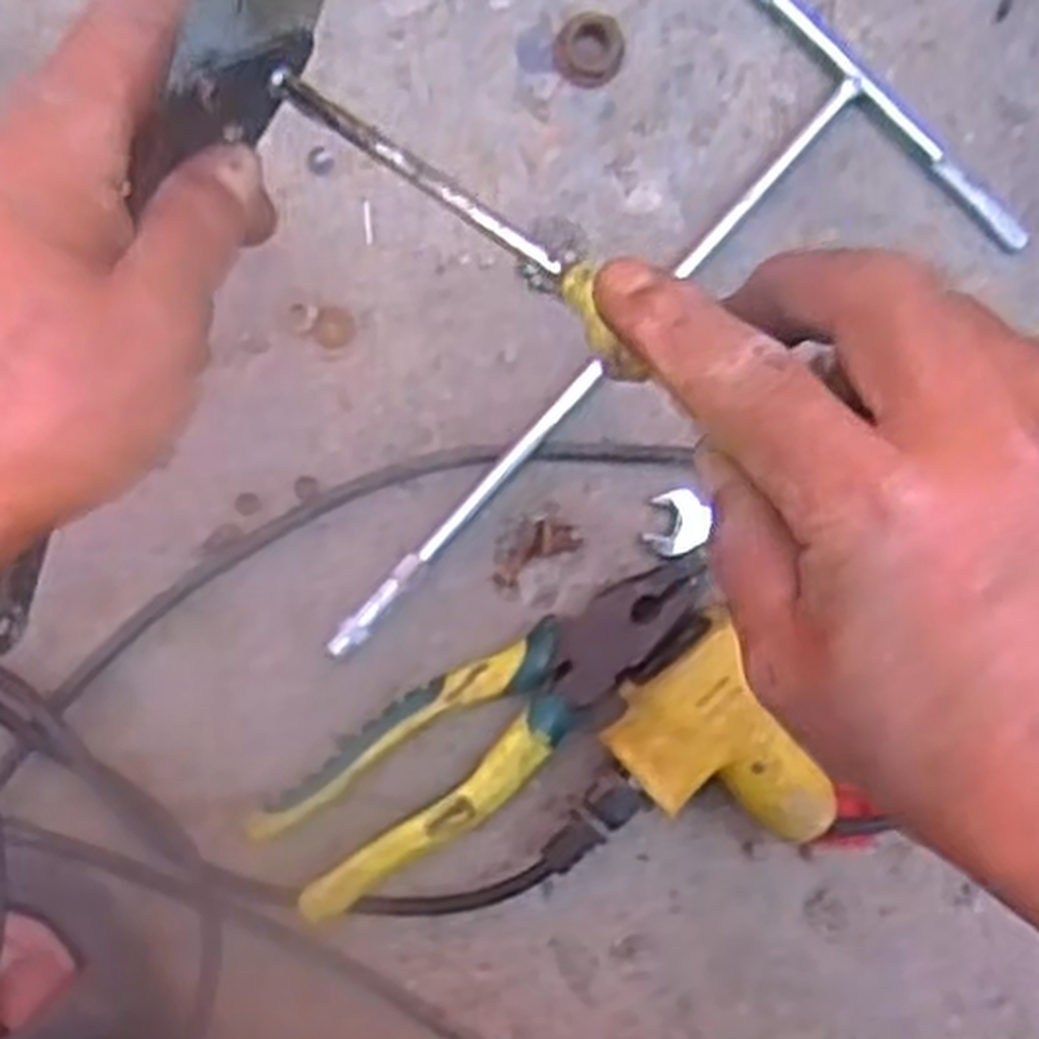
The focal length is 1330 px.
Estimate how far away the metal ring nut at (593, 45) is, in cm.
48.4
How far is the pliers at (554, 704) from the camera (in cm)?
49.8
